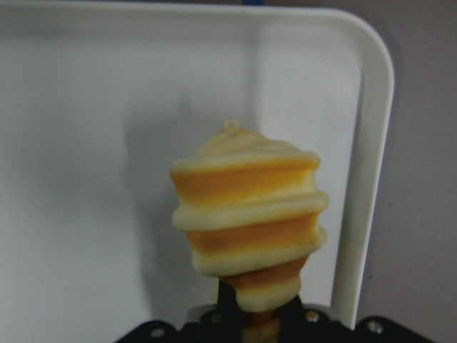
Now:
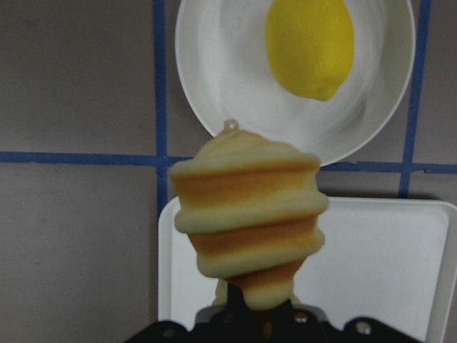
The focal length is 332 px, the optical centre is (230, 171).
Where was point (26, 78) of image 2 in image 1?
out of view
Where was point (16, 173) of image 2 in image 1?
out of view
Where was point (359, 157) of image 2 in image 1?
out of view
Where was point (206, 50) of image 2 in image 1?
out of view
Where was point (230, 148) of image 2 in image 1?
moved
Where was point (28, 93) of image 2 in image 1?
out of view
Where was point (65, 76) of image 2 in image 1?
out of view
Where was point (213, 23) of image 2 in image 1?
out of view
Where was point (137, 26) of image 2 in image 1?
out of view
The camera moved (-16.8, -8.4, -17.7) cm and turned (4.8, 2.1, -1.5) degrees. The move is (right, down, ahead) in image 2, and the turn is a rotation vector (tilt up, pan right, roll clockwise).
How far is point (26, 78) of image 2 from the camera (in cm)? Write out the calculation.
In image 1: out of view, so can't triangulate
Depth ≈ 28.7 cm
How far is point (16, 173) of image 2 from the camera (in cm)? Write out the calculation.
In image 1: out of view, so can't triangulate
Depth ≈ 30.5 cm
